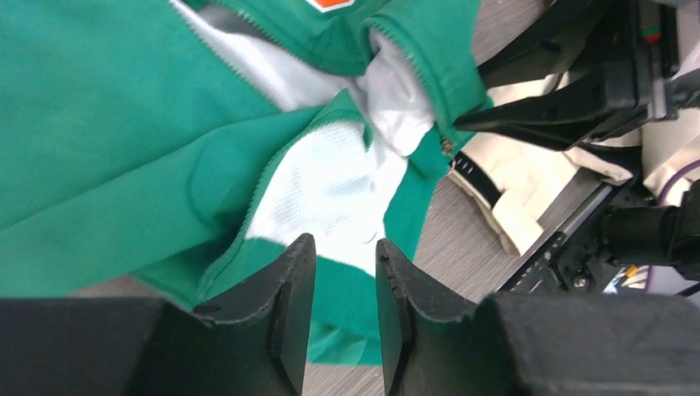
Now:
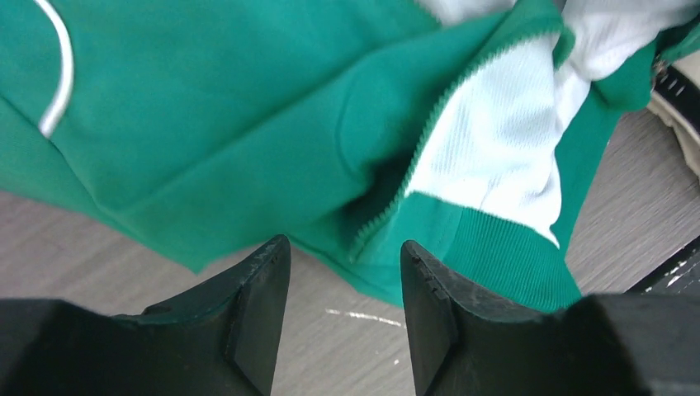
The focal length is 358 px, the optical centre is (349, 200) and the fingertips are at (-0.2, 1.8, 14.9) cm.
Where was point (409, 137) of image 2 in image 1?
[250, 191]
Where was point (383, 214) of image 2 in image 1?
[226, 253]
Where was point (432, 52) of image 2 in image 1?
[270, 129]
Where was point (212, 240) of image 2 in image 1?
[61, 273]
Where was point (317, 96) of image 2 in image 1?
[172, 157]
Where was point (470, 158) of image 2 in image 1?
[304, 211]
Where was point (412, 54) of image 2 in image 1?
[254, 130]
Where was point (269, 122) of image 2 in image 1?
[127, 174]
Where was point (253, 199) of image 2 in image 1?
[107, 238]
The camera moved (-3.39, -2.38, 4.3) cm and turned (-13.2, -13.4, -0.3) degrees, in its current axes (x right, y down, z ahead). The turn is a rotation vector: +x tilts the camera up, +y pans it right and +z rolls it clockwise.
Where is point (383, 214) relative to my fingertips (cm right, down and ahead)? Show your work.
Match in image 1: (226, 253)
Lens distortion: small
With the camera's turn undone = (226, 253) rotated by (13.2, 13.4, 0.3) degrees = (315, 169)
Disparity in x = 315 − 383 = -68 px
Pixels from centre = 315 − 349 = -34 px
Depth = (focal length × move right − pixels from centre × move ahead) / disparity = (358 × (-3.39) − (-34) × 4.3) / (-68) = (-1213.62 − (-146.2)) / (-68) = -1067.42 / (-68) = 15.7 cm
Right of the camera = (x − centre x) × depth / focal length = (383 − 349) × 15.7 / 358 = 1.5 cm
Down from the camera = (y − centre y) × depth / focal length = (214 − 200) × 15.7 / 358 = 0.6 cm
From the fingertips = (right, down, depth) − fingertips = (1.5, 0.6, 15.7) − (-0.2, 1.8, 14.9) = (1.7, -1.2, 0.8) cm
Between the fingers? maybe
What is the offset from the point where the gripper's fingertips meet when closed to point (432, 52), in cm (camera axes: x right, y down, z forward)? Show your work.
Match in image 1: (270, 129)
Lens distortion: small
With the camera's turn undone = (270, 129) rotated by (13.2, 13.4, 0.3) degrees = (353, 40)
Disparity in x = 353 − 432 = -79 px
Pixels from centre = 353 − 349 = 4 px
Depth = (focal length × move right − pixels from centre × move ahead) / disparity = (358 × (-3.39) − 4 × 4.3) / (-79) = (-1213.62 − 17.2) / (-79) = -1230.82 / (-79) = 15.6 cm
Right of the camera = (x − centre x) × depth / focal length = (432 − 349) × 15.6 / 358 = 3.6 cm
Down from the camera = (y − centre y) × depth / focal length = (52 − 200) × 15.6 / 358 = -6.4 cm
From the fingertips = (right, down, depth) − fingertips = (3.6, -6.4, 15.6) − (-0.2, 1.8, 14.9) = (3.8, -8.2, 0.7) cm
Between the fingers? no
